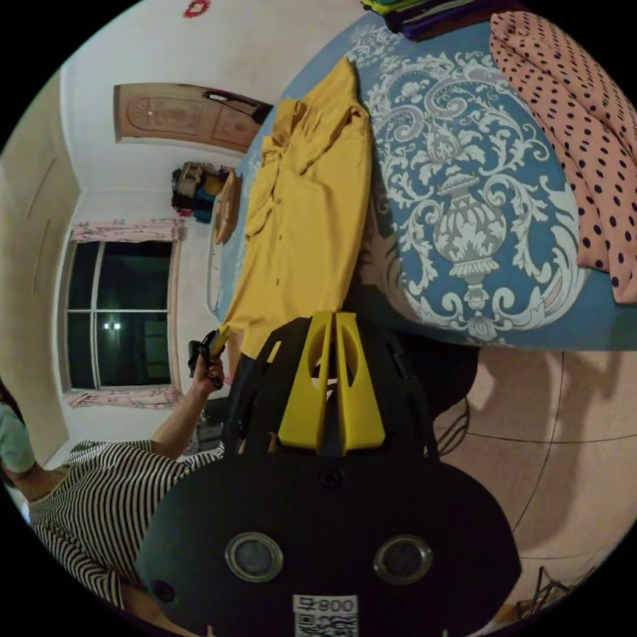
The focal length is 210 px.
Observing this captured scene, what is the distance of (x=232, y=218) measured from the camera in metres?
1.249

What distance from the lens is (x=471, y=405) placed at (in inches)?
28.72

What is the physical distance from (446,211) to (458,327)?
5.94 inches

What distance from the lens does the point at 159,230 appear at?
3.271m

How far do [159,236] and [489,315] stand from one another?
491.1 centimetres

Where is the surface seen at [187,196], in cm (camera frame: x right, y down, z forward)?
(-247.9, -223.6, 304.1)

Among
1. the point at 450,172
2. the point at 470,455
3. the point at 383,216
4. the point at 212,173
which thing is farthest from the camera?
the point at 212,173

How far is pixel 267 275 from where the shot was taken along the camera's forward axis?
68.2 cm

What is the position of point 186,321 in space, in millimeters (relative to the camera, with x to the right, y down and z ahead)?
(-2645, 57, 3690)

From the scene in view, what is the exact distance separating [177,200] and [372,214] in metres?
4.323

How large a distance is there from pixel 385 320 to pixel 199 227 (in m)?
4.843

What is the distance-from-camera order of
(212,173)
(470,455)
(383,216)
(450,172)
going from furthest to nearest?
1. (212,173)
2. (470,455)
3. (383,216)
4. (450,172)

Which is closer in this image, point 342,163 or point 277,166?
point 342,163

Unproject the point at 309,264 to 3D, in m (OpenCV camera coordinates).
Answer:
(-0.022, -0.125, 0.471)

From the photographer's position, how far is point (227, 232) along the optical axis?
4.446 ft

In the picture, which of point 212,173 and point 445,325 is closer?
point 445,325

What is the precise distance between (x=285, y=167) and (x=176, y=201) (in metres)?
3.863

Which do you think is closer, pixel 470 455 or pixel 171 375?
pixel 470 455

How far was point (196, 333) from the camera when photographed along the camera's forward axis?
377.8 cm

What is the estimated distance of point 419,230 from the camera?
248mm

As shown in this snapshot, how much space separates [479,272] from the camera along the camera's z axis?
0.605ft

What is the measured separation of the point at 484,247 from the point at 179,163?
182.89 inches

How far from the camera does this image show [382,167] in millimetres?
295
